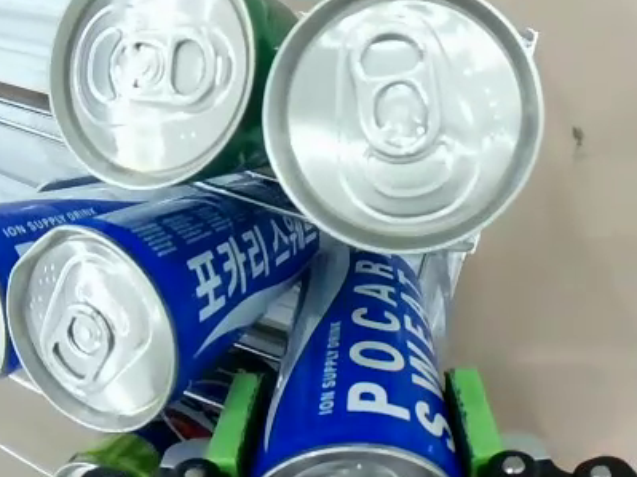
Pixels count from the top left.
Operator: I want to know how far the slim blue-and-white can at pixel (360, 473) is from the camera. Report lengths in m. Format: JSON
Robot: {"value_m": 0.106}
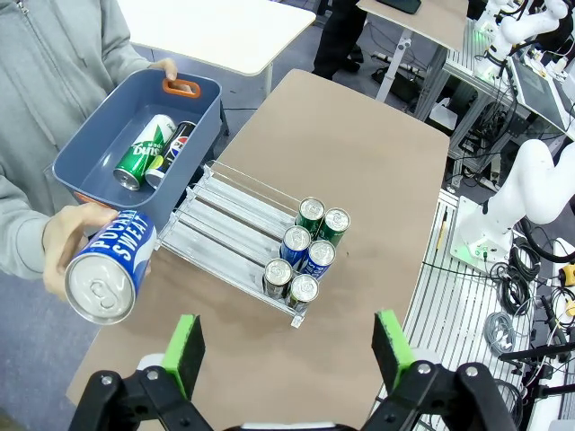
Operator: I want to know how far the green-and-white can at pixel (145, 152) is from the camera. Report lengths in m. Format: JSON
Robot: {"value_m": 0.518}
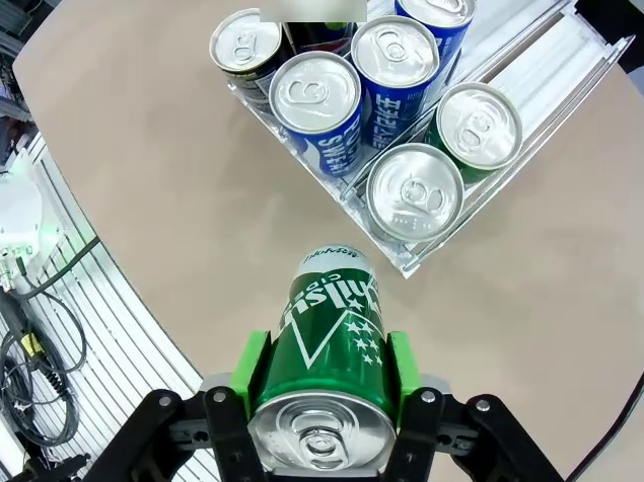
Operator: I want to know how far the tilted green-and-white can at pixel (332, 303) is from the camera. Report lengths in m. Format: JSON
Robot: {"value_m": 0.139}
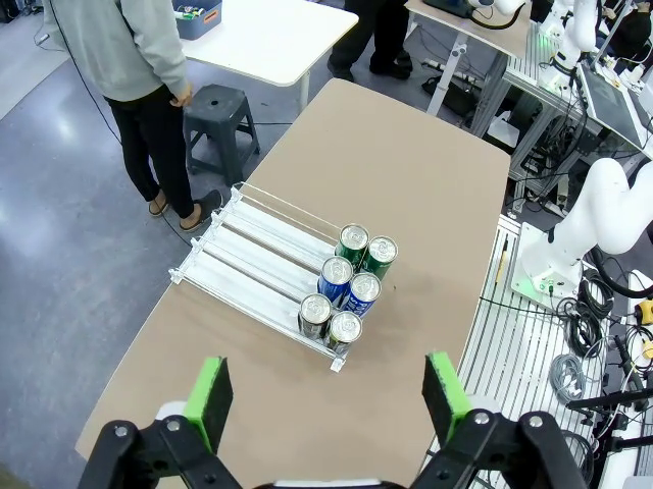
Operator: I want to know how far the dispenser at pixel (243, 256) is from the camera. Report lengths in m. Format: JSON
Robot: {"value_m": 0.743}
